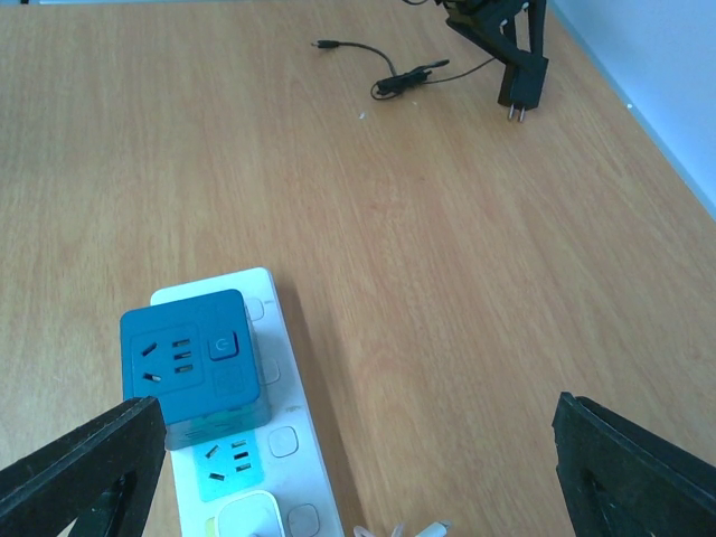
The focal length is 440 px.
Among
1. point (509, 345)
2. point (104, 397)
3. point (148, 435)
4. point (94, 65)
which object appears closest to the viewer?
point (148, 435)

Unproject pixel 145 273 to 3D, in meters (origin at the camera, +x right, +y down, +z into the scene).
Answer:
(-0.152, 0.006, 0.318)

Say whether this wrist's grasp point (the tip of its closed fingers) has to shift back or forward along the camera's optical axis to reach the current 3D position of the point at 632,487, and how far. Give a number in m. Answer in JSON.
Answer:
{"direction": "back", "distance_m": 0.027}

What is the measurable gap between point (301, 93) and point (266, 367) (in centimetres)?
28.6

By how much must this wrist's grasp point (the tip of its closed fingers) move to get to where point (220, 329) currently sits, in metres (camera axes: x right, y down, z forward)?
(-0.065, -0.003, 0.116)

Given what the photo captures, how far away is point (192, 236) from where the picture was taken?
0.34m

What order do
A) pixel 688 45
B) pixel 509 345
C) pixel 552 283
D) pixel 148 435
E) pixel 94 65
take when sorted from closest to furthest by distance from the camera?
pixel 148 435, pixel 509 345, pixel 552 283, pixel 94 65, pixel 688 45

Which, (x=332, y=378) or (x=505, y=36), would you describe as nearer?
(x=332, y=378)

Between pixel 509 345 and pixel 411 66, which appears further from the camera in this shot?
pixel 411 66

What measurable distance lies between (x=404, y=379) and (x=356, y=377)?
34 millimetres

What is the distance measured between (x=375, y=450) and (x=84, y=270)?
0.24 metres

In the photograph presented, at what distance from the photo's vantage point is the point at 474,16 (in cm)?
37.6

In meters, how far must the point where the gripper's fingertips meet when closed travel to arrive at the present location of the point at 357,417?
0.20

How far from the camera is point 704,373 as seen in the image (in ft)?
1.10

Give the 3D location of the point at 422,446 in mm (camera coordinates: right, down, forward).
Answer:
(44, 117, 283)

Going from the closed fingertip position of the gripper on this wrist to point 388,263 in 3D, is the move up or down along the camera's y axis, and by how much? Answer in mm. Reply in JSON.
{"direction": "up", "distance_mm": 35}

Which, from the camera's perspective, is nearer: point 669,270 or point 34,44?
point 669,270

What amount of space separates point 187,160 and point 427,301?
233 mm

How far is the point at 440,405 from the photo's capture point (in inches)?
11.73

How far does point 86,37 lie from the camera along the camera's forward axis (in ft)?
1.42

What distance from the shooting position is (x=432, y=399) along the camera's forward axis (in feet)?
0.98

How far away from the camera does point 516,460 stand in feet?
0.94

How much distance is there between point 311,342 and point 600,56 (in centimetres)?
53.4

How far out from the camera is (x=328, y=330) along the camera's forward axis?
0.32 metres

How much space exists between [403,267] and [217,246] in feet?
0.47

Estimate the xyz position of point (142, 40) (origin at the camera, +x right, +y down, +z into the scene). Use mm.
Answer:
(-216, -228, 443)

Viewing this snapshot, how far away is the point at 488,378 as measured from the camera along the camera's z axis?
311mm
